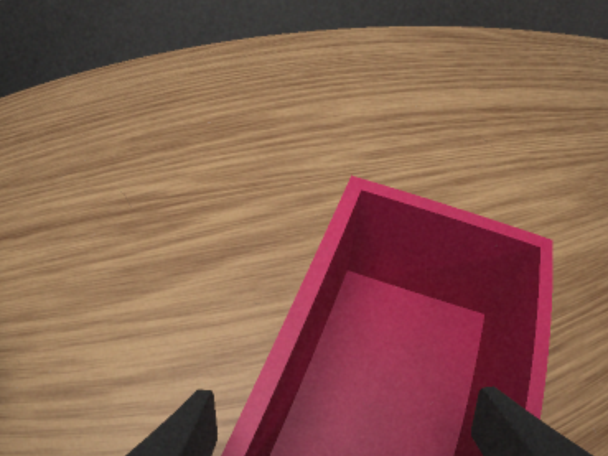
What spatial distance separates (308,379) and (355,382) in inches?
0.76

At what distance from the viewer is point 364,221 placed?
156 mm

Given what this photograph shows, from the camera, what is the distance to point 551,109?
28.2 centimetres

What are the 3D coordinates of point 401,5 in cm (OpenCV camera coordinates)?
(60.3, -139.7, 217.8)

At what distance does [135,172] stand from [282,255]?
113mm

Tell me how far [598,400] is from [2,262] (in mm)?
336

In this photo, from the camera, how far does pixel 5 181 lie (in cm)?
23.2

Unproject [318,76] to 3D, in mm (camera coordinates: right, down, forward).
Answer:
(11, -118, 296)

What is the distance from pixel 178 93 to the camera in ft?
0.935

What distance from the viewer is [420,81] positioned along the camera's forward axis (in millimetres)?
295

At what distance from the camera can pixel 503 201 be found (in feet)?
0.721

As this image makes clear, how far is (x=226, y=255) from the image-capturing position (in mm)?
198

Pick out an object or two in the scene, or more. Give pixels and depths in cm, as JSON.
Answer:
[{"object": "bin", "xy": [391, 399], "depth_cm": 15.2}]

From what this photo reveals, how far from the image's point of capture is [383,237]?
0.160 metres
